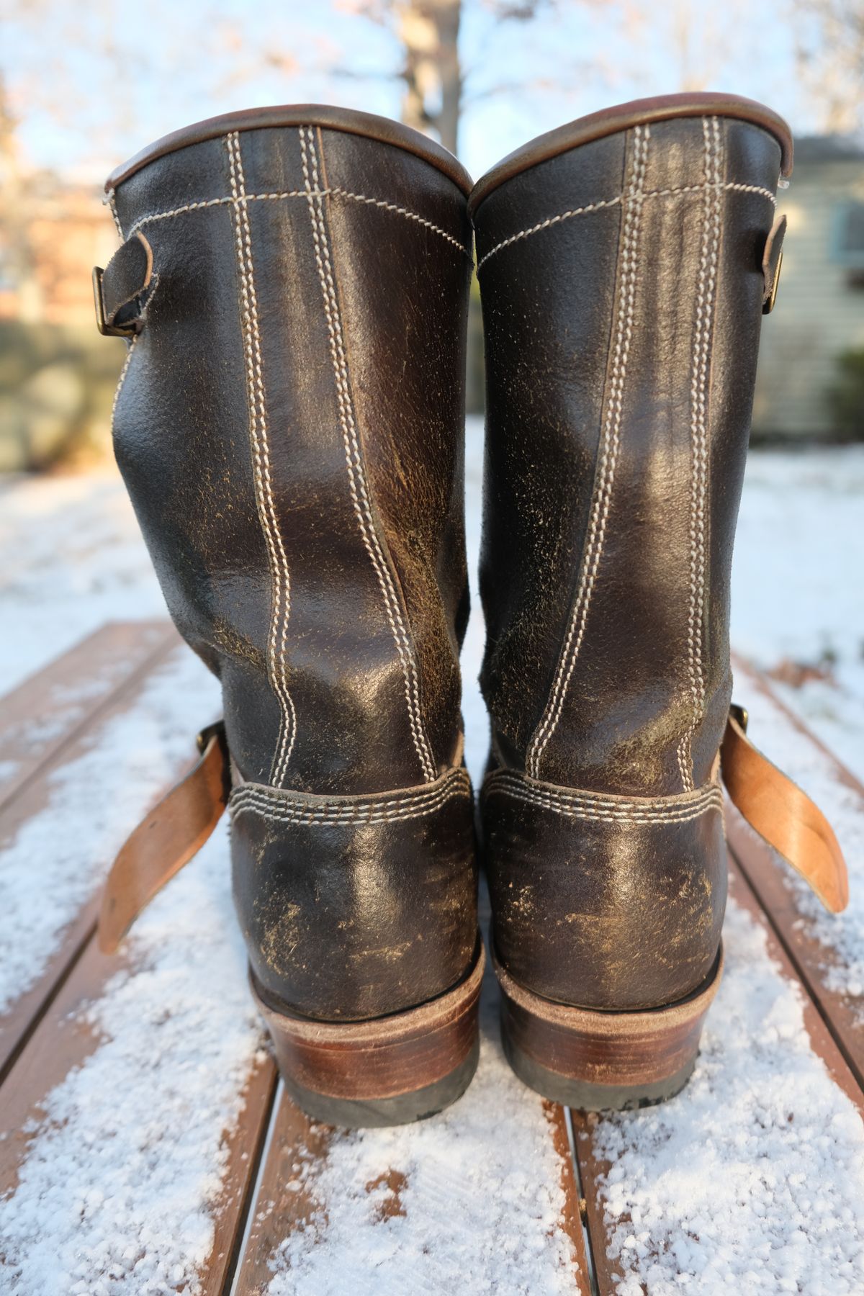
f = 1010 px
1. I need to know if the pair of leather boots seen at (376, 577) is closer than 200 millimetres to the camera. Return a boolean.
false
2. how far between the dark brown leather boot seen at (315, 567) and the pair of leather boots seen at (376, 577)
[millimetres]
18 millimetres
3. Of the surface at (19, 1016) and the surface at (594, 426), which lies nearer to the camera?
the surface at (594, 426)
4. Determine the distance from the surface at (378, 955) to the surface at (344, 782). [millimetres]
53 millimetres
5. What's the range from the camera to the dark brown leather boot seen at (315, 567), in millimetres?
299 millimetres
